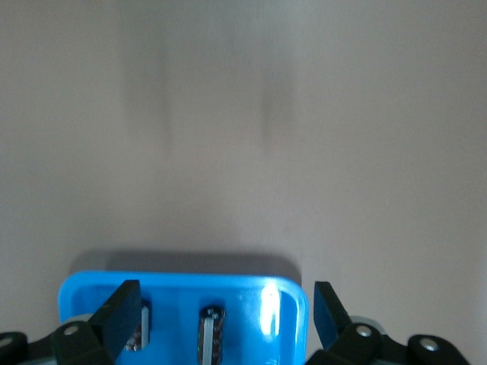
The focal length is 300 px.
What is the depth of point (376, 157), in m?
0.30
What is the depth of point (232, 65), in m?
0.29
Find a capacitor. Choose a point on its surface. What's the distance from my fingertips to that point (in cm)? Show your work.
Where the fingertips would meet: at (227, 297), depth ≈ 16.4 cm
Capacitor: at (211, 315), depth ≈ 31.7 cm
Forward = object depth − fingertip depth = 31.7 − 16.4 = 15.3 cm
Right of the fingertips ≈ -2.6 cm
Down from the fingertips ≈ 7.8 cm
Total distance = √(forward² + right² + down²) = √(15.3² + (-2.6)² + 7.8²) = 17.4 cm
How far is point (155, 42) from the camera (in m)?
0.28
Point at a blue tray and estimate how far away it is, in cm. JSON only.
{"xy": [266, 307], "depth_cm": 33.8}
